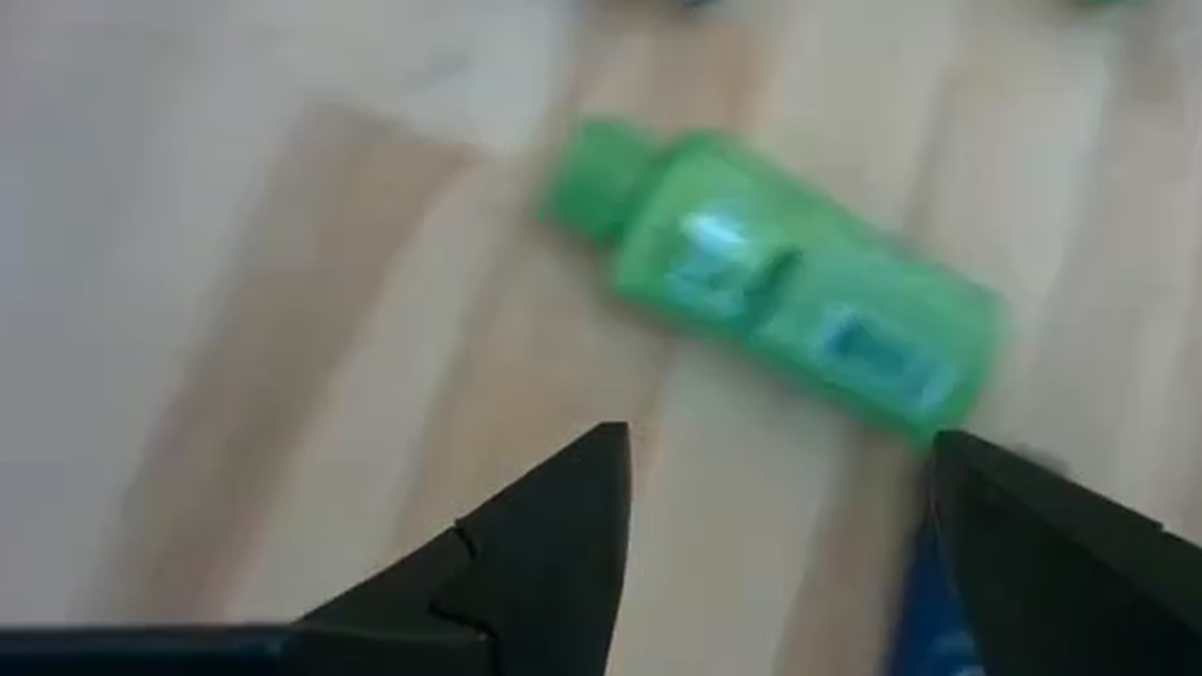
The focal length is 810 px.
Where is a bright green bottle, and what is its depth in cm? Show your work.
Pixel: (744, 253)
Opposite edges: (563, 160), (989, 373)
Size in the image = √((989 − 563)² + (373 − 160)²) = 476 px
Real size ≈ 9.7 cm
Depth = focal length × real size ÷ size in the image = 810 × 9.7 ÷ 476 = 16.5 cm
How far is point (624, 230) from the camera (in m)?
0.158
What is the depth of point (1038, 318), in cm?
21.1
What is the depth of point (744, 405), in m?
0.183
